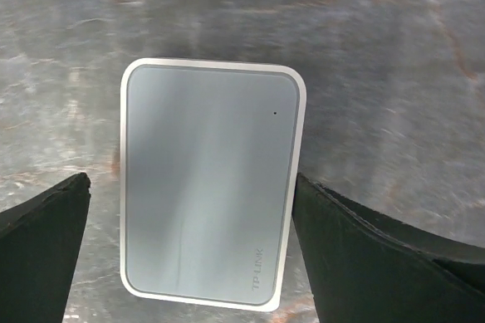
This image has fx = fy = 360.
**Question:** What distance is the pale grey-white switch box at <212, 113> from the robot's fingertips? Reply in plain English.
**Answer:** From the end effector fingertips to the pale grey-white switch box at <212, 113> it is 3.1 centimetres.

